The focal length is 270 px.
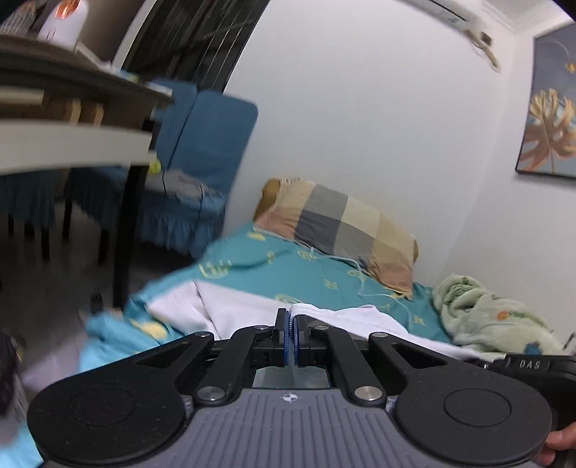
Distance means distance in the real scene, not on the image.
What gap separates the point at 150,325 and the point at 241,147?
1150 millimetres

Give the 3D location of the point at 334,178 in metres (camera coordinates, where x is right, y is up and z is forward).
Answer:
(0.225, 0.371, 1.329)

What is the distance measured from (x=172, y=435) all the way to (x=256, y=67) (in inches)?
61.96

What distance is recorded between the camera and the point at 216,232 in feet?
4.070

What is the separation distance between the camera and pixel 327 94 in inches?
48.13

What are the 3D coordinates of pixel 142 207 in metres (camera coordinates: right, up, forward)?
(-0.593, 0.175, 0.953)

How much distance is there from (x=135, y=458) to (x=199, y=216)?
1.054 m

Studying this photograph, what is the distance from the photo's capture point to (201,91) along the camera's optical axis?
1.187m

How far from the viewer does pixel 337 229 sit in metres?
1.117

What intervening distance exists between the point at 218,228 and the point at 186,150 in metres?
0.463

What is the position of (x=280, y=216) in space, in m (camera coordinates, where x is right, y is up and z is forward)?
(-0.039, 0.145, 1.113)

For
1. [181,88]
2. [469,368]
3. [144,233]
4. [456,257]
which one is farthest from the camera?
[456,257]

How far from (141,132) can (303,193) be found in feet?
2.471

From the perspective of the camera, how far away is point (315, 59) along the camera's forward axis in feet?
3.835

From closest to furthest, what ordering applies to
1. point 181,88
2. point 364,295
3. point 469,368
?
point 469,368 → point 364,295 → point 181,88

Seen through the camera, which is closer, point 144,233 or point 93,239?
point 144,233

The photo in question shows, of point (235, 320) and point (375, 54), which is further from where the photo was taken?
point (375, 54)

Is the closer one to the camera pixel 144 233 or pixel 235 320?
pixel 235 320

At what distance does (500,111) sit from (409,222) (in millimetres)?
1004

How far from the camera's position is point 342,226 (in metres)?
1.129

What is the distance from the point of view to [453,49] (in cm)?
104.9

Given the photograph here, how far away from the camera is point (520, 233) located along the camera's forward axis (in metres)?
0.868

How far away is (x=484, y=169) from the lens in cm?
123.7
